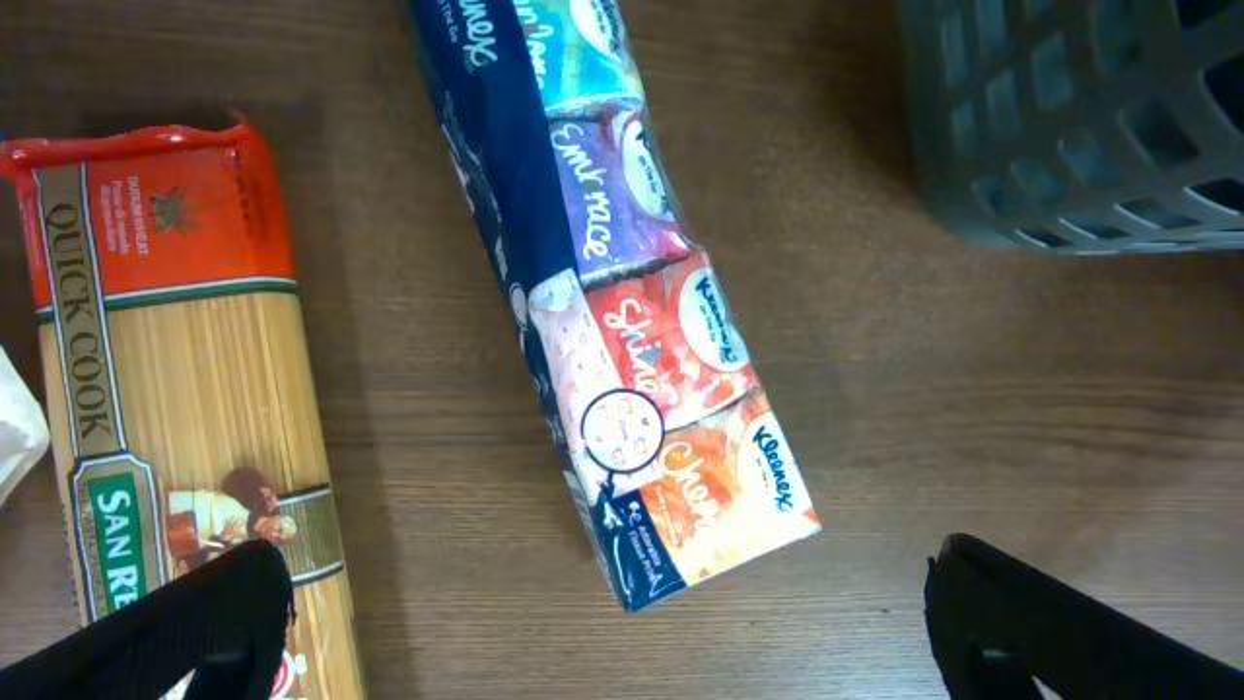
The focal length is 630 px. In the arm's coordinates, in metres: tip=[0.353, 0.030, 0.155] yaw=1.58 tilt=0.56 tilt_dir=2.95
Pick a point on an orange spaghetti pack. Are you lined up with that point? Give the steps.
Orange spaghetti pack: at (187, 438)
Spot straight below the gripper: (578, 488)
Offset right in the picture ≈ -0.132 m
Offset up in the picture ≈ 0.014 m
Picture right, in the arm's axes = (cos(yaw), sin(yaw)) = (cos(1.58), sin(1.58)) = (-0.009, 1.000)
Picture up, in the arm's axes = (-sin(yaw), cos(yaw)) = (-1.000, -0.009)
Move = offset right × picture right + offset up × picture up = -0.132 × (-0.009, 1.000) + 0.014 × (-1.000, -0.009) = (-0.013, -0.132) m
Goal = tip + move = (0.353, 0.030) + (-0.013, -0.132) = (0.340, -0.102) m
Length of the move = √((-0.013)² + (-0.132)²) = 0.133 m
Lined up (within 0.02 m)? 0.133 ≥ 0.02, so no
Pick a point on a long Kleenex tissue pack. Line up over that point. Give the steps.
Long Kleenex tissue pack: at (681, 469)
Spot straight below the gripper: (578, 488)
Offset right in the picture ≈ 0.033 m
Offset up in the picture ≈ 0.006 m
Picture right, in the arm's axes = (cos(yaw), sin(yaw)) = (cos(1.58), sin(1.58)) = (-0.009, 1.000)
Picture up, in the arm's axes = (-sin(yaw), cos(yaw)) = (-1.000, -0.009)
Move = offset right × picture right + offset up × picture up = 0.033 × (-0.009, 1.000) + 0.006 × (-1.000, -0.009) = (-0.006, 0.033) m
Goal = tip + move = (0.353, 0.030) + (-0.006, 0.033) = (0.347, 0.063) m
Length of the move = √((-0.006)² + 0.033²) = 0.034 m
Lined up before the move (within 0.02 m)? 0.034 ≥ 0.02, so no
